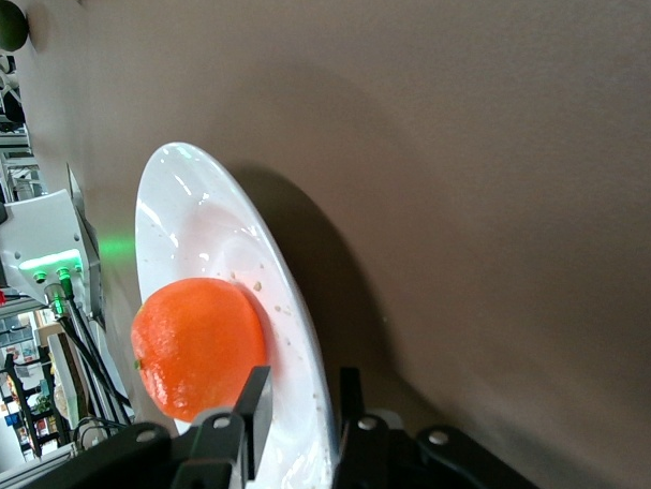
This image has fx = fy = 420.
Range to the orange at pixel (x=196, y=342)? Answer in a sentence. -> The orange at pixel (x=196, y=342) sits about 7.7 in away.
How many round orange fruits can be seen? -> Just one
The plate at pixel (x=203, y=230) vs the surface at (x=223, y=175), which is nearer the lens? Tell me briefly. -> The surface at (x=223, y=175), by the look of it.
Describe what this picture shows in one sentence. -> A black gripper has its fingers around the edge of a white plate with an orange on it, on a brownish surface with equipment in the background.
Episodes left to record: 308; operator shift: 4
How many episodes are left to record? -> 308 episodes
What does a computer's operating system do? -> It manages the computer's hardware and lets other programs run.
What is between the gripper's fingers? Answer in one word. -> Plate
